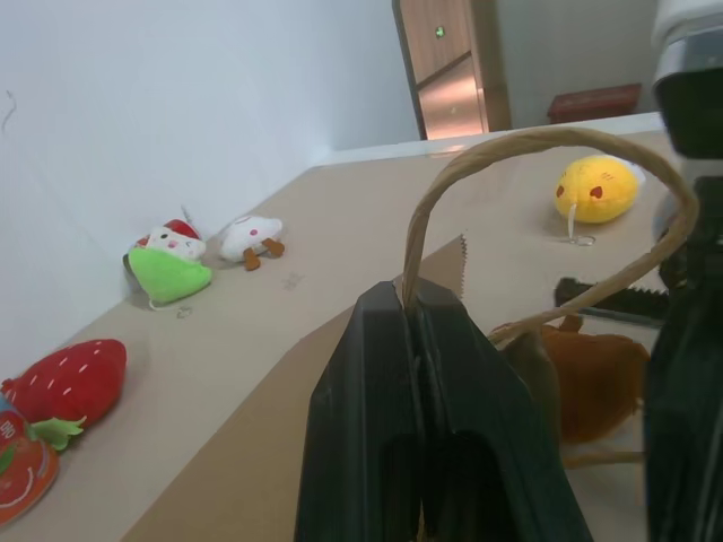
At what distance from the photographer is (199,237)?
0.59 m

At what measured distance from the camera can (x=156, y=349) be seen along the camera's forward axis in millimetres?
451

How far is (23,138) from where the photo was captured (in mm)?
487

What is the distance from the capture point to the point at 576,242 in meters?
0.39

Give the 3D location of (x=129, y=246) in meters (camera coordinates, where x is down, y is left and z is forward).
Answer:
(-0.035, 0.301, 0.582)

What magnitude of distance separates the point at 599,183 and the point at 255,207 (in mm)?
542

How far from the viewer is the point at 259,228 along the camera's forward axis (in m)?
0.57

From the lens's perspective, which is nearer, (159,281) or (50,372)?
(50,372)

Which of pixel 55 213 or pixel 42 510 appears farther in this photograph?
pixel 55 213

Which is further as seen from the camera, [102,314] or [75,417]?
[102,314]

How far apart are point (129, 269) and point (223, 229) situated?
6.58 inches

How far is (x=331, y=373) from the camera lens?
0.07 meters

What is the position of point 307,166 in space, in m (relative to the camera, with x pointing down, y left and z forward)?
(-0.211, 0.100, 0.877)

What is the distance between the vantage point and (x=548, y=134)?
7.4cm

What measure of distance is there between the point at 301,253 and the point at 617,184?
0.35 m

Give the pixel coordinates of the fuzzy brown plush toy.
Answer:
(593, 378)

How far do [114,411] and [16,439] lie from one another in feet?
0.26

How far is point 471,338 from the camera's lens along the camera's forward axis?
0.227ft
